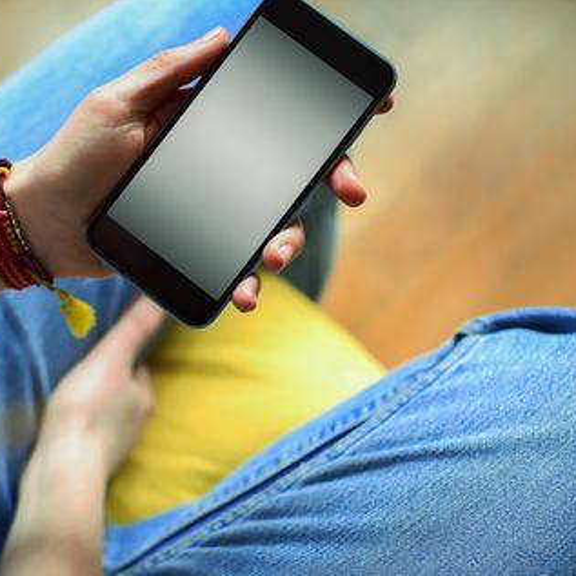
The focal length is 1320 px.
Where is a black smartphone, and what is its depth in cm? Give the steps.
Pixel: (240, 157)
Endpoints: (139, 284), (342, 29)
Size in pixels = sqrt((342 - 139)^2 + (284 - 29)^2) = 326 px
Real size: about 14.2 cm
Distance = focal length * real size / size in pixels = 1320 * 14.2 / 326 = 57.5 cm
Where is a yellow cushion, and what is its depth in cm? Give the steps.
Pixel: (235, 395)
Endpoints: (108, 500), (329, 318)
Size in pixels = sqrt((329 - 108)^2 + (500 - 318)^2) = 286 px
Real size: about 14.8 cm
Distance = focal length * real size / size in pixels = 1320 * 14.8 / 286 = 68.3 cm
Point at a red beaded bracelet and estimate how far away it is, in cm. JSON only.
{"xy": [15, 244], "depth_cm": 58.7}
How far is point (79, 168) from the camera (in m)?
0.571
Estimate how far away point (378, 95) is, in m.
0.572
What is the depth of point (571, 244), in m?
0.893
